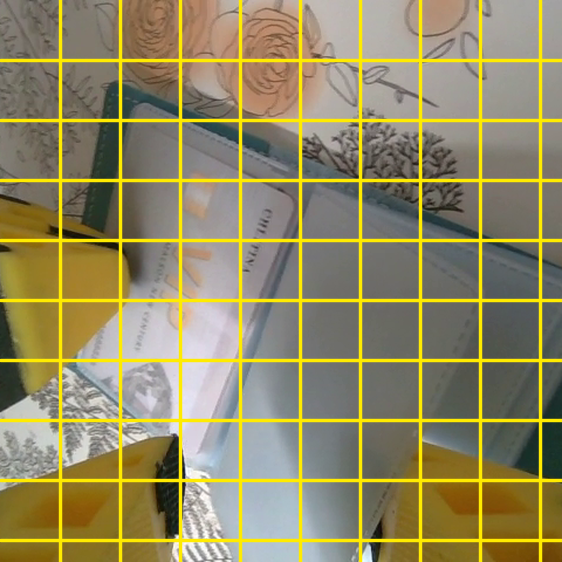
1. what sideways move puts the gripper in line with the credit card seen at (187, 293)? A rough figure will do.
About 2 cm to the left.
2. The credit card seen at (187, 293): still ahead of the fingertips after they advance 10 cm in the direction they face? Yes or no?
No
